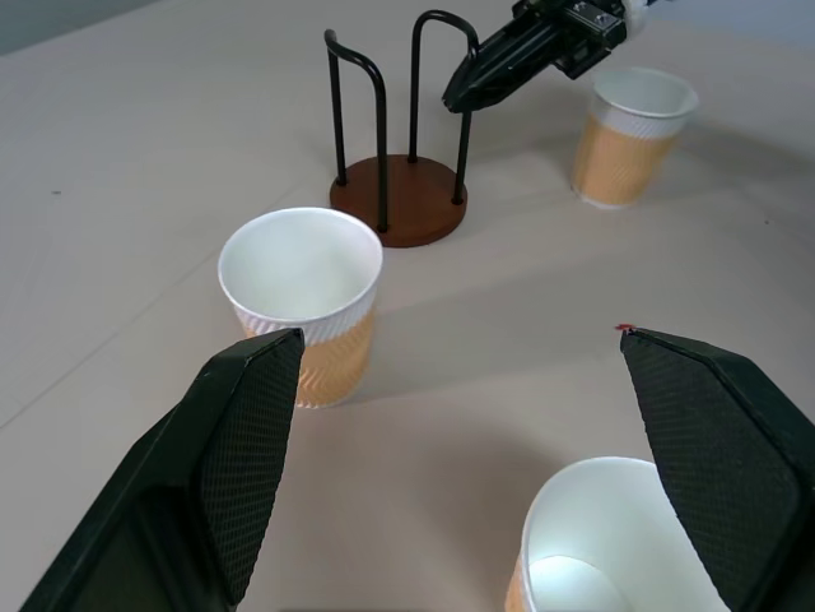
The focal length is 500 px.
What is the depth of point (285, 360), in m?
0.094
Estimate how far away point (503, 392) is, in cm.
28.4
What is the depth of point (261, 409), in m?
0.080
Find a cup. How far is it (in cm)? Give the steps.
Location: (301, 268)
Edge pixels: (273, 212), (361, 377)
Span in the image = √((361 - 273)² + (377 - 212)²) = 187 px
Actual span ≈ 9.9 cm
Distance from the camera = focal length · actual span / span in the image = 500 · 9.9 / 187 = 26.5 cm
